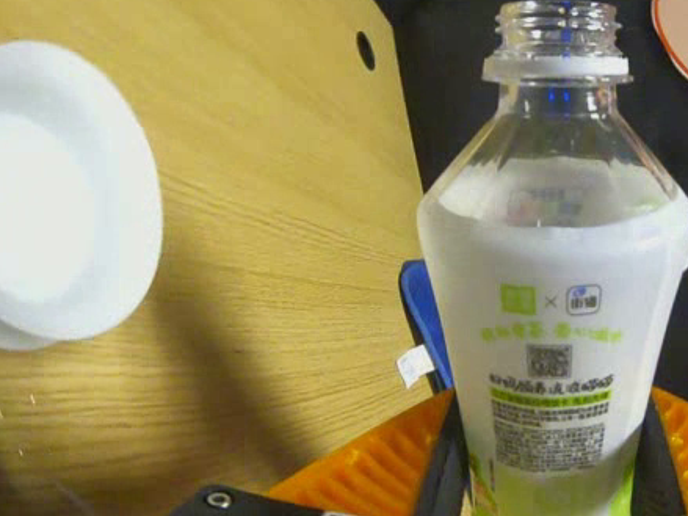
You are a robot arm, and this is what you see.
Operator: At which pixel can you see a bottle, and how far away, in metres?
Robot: (555, 290), 0.078 m
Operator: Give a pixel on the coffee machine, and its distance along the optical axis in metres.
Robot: This image doesn't seem to have a coffee machine in it.
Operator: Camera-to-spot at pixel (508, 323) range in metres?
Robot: Along the camera's viewing axis, the spot at pixel (508, 323) is 0.087 m out.
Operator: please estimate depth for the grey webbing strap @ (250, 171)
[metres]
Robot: The camera can't see the grey webbing strap from here.
